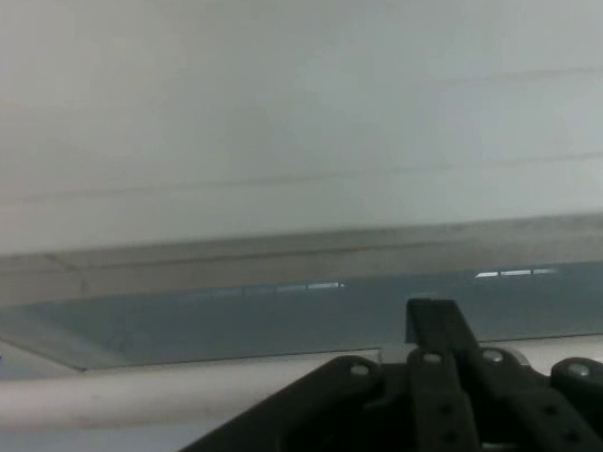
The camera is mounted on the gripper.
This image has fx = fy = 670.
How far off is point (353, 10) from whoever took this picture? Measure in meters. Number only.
0.257
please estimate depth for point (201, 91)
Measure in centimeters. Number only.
25.0
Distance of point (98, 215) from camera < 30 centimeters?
Yes.
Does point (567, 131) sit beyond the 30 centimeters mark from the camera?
No.
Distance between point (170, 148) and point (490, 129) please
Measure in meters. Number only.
0.114
